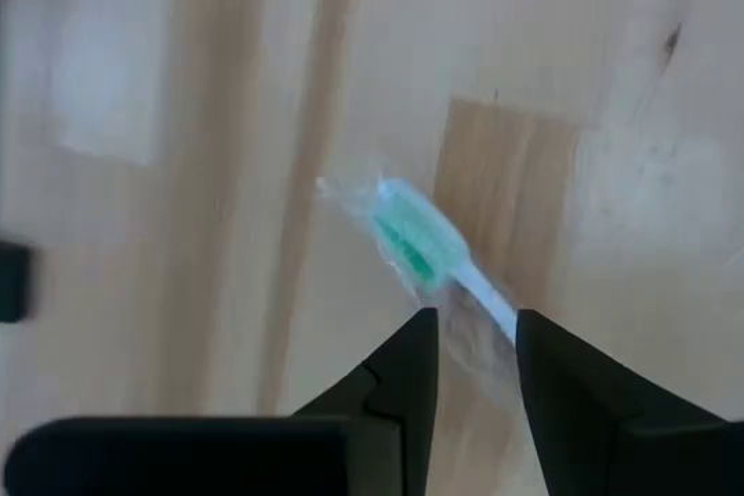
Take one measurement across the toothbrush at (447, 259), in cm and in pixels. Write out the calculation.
Real size ~ 1.8 cm
Edge pixels: (421, 285), (465, 244)
Size in the image = sqrt((465 - 421)**2 + (285 - 244)**2) = 60 px
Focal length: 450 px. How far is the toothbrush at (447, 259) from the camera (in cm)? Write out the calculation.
Depth = focal length * real size / size in the image = 450 * 1.8 / 60 = 13.5 cm
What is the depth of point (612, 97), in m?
0.122
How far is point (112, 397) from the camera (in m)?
0.148
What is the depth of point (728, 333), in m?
0.126
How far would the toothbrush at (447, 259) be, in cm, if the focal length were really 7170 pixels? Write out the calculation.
Depth = focal length * real size / size in the image = 7170 * 1.8 / 60 = 215.1 cm
